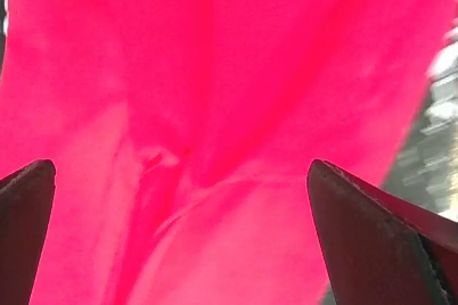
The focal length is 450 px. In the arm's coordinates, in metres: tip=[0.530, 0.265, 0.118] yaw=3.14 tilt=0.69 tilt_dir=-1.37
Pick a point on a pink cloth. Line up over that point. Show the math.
Pink cloth: at (231, 11)
Spot straight below the gripper: (210, 117)
Offset right in the image ≈ 0.011 m
Offset up in the image ≈ 0.055 m
Image right, in the arm's axes = (cos(yaw), sin(yaw)) = (cos(3.14), sin(3.14)) = (-1.000, 0.002)
Image up, in the arm's axes = (-sin(yaw), cos(yaw)) = (-0.002, -1.000)
Move = offset right × image right + offset up × image up = 0.011 × (-1.000, 0.002) + 0.055 × (-0.002, -1.000) = (-0.011, -0.055) m
Target = tip + move = (0.530, 0.265) + (-0.011, -0.055) = (0.519, 0.210) m
Length of the move = √((-0.011)² + (-0.055)²) = 0.056 m
Lined up to begin with (within 0.02 m)? 0.056 ≥ 0.02, so no
